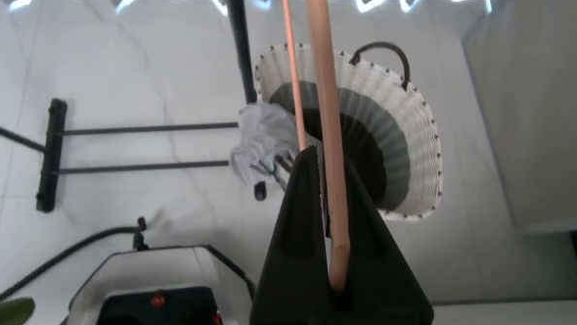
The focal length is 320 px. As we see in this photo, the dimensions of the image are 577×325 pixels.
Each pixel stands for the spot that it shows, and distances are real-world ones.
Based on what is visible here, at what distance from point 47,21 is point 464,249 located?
1.81 metres

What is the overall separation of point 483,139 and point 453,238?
1.335ft

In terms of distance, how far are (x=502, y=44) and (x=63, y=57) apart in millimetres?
1662

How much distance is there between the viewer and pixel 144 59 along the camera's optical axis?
1.24m

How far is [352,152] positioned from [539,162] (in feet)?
2.02

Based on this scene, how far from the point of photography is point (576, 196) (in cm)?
91.0

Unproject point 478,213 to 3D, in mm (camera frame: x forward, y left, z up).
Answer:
(1133, -693, -188)

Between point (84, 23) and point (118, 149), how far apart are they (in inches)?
22.15

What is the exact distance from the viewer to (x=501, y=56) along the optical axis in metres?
1.15

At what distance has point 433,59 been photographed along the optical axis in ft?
4.24

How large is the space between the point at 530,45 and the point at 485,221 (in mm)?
620

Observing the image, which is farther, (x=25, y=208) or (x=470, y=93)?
(x=470, y=93)

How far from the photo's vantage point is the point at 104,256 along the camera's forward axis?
103.9 centimetres

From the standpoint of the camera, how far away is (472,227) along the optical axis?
1121 mm

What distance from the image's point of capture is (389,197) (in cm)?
91.5

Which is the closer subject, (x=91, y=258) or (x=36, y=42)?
(x=91, y=258)

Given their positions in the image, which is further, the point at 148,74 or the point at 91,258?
the point at 148,74

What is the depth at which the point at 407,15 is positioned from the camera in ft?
4.41

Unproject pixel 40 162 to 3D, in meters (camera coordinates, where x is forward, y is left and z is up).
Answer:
(1.122, 0.880, -0.002)

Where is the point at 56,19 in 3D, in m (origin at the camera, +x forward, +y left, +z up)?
(1.267, 0.927, 0.571)

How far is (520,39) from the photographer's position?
107.7cm
